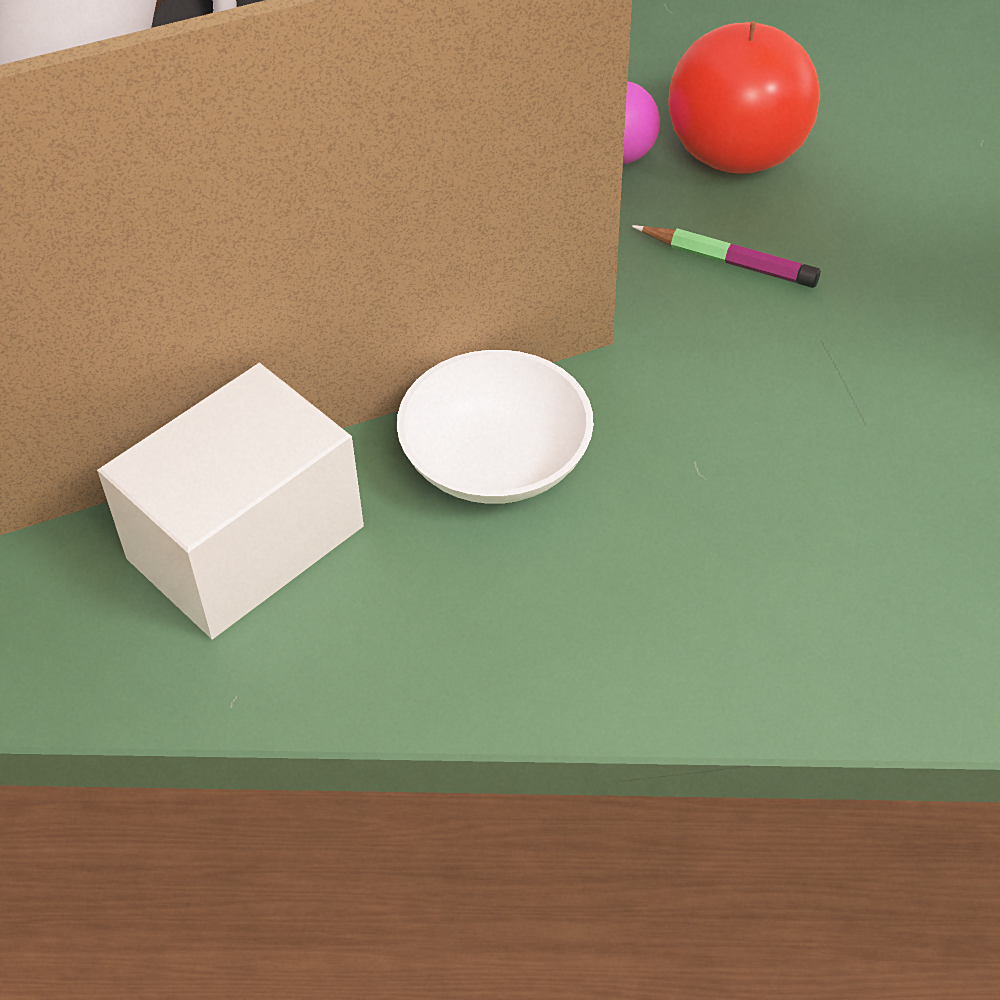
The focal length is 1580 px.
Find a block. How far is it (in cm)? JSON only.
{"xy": [234, 498], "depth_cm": 61.9}
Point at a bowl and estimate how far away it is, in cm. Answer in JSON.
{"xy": [495, 425], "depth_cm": 71.7}
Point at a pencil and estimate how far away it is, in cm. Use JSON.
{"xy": [736, 255], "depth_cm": 78.0}
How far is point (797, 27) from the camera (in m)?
0.913
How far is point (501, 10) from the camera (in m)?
0.589
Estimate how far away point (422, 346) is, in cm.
70.4
